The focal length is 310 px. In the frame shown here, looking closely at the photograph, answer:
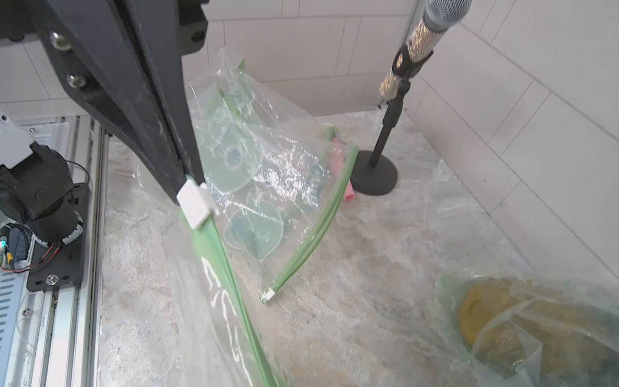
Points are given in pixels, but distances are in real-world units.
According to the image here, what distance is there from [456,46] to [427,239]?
1.278 feet

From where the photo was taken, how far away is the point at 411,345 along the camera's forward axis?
0.44 m

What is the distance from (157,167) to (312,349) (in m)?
0.37

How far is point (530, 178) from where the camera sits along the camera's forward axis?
1.925 ft

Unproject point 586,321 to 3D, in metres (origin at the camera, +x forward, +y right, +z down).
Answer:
(0.386, 0.325, 0.144)

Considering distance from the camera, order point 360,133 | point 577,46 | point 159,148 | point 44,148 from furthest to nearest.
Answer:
1. point 360,133
2. point 577,46
3. point 44,148
4. point 159,148

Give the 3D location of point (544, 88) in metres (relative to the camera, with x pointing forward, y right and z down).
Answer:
(0.568, 0.371, -0.149)

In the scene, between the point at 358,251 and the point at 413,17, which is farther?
the point at 413,17

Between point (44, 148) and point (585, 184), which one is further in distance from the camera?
point (585, 184)

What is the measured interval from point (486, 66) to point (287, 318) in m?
0.58

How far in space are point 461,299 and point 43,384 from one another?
0.57 metres

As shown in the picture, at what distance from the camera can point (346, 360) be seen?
409mm

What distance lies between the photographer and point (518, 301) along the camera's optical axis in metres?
0.38

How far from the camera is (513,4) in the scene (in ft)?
2.01

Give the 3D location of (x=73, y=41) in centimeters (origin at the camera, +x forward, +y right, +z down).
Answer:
(9.3, -7.3, -4.3)

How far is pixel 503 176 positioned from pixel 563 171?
97 mm

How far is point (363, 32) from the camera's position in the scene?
2.636 feet

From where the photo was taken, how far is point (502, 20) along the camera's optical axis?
0.63m

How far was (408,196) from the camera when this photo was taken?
65.5 cm

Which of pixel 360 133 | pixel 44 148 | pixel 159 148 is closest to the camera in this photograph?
pixel 159 148

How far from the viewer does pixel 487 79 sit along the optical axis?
657mm

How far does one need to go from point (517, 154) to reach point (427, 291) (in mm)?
292

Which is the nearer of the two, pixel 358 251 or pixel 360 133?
pixel 358 251
